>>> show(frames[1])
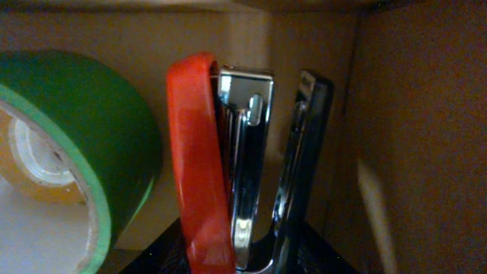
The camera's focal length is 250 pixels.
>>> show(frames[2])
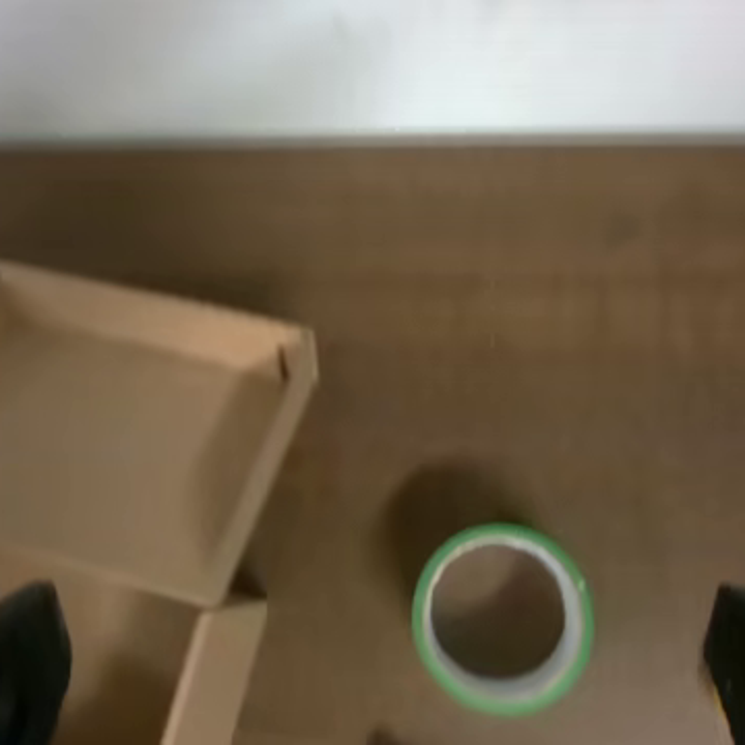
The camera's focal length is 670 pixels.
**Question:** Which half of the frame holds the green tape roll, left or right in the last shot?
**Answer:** right

